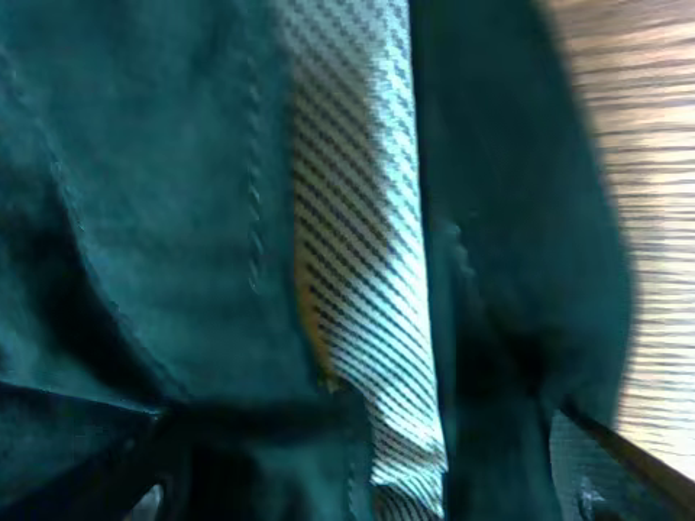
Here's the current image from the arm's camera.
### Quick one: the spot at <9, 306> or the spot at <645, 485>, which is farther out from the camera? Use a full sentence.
Between the spot at <645, 485> and the spot at <9, 306>, the more distant from the lens is the spot at <9, 306>.

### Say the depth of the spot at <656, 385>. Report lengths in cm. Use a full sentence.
The spot at <656, 385> is at a depth of 9.0 cm.

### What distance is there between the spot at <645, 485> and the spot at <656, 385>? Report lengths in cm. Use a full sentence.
The straight-line distance between the spot at <645, 485> and the spot at <656, 385> is 3.6 cm.

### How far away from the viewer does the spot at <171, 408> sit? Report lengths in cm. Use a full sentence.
The camera is separated from the spot at <171, 408> by 9.7 cm.

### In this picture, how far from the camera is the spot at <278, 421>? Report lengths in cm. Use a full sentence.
From the viewpoint of this photo, the spot at <278, 421> is 9.4 cm away.

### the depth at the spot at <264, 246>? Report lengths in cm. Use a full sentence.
The spot at <264, 246> has a depth from the camera of 8.8 cm.

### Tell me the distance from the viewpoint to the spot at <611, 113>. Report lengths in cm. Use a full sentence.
From where the picture was taken, the spot at <611, 113> is about 7.9 cm away.

